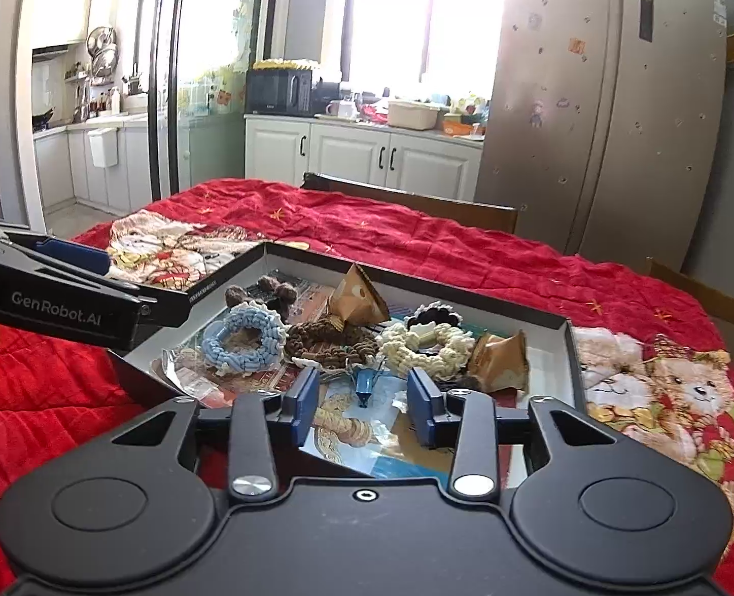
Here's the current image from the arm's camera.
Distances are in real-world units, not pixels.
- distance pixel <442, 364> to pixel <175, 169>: 1.95 meters
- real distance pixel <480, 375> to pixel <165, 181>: 2.00 meters
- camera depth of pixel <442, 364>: 0.25 meters
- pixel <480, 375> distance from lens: 0.26 meters
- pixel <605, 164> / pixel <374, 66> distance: 1.54 meters
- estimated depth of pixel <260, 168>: 2.06 meters
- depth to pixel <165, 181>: 1.74 meters
